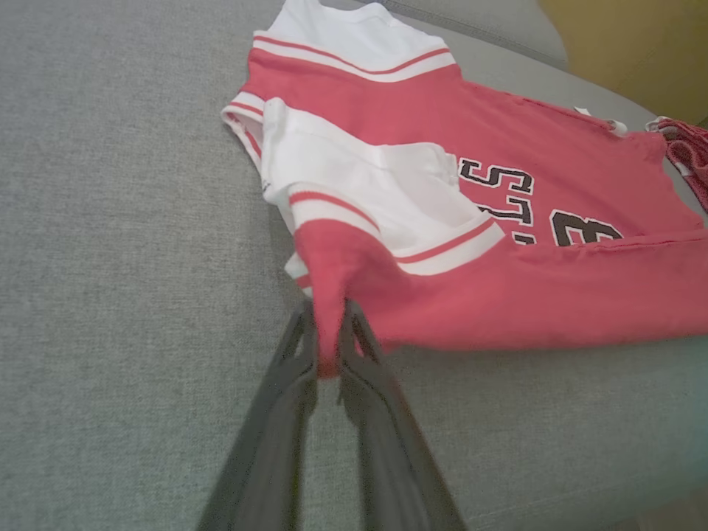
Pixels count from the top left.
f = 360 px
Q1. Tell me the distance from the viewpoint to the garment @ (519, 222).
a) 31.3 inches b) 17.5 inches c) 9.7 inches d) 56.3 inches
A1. c)

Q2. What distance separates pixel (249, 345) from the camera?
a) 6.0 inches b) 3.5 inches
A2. a)

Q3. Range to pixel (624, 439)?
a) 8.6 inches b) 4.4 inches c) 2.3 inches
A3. a)

